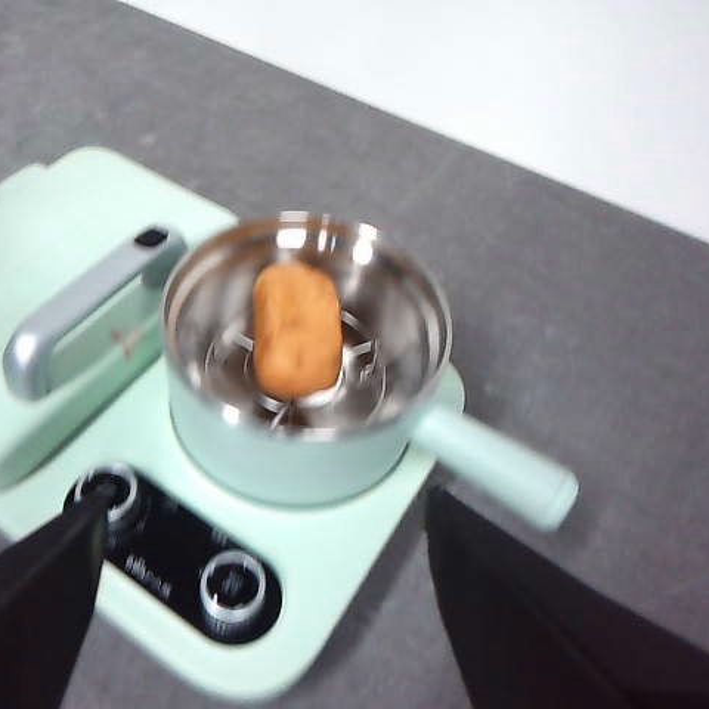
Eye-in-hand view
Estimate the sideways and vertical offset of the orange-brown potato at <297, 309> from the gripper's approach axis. right 1.8 cm; down 3.7 cm
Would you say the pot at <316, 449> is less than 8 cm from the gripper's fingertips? no
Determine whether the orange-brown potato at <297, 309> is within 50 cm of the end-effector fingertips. yes
